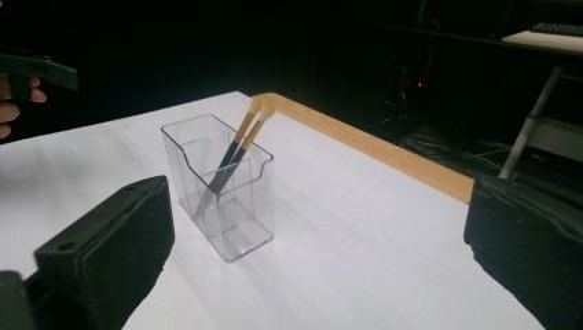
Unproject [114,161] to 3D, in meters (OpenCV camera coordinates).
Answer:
(-0.265, -0.005, 0.447)

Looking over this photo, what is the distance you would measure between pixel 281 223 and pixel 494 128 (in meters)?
1.59

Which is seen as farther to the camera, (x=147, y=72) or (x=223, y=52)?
(x=223, y=52)

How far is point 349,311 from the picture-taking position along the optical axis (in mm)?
258

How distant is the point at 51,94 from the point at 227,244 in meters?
0.92

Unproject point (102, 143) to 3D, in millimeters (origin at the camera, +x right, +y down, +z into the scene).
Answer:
(-311, -35, 490)

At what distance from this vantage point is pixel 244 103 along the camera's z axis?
66.1 cm

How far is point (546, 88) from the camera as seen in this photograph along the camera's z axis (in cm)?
126.4

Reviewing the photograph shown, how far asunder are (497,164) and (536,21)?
830 millimetres

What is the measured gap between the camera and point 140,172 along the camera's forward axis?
425 mm

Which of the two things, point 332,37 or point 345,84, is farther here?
point 345,84

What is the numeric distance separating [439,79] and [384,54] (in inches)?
19.56

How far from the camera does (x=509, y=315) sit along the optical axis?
259 mm

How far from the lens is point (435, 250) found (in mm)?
318

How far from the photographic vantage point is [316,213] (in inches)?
14.29

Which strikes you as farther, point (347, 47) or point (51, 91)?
point (347, 47)

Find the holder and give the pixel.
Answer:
(222, 186)

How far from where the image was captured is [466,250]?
0.32 meters
